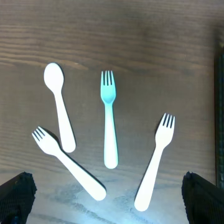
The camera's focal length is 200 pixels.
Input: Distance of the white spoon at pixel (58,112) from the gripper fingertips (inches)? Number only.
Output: 10.5
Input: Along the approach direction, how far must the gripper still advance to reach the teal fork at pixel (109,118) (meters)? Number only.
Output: 0.229
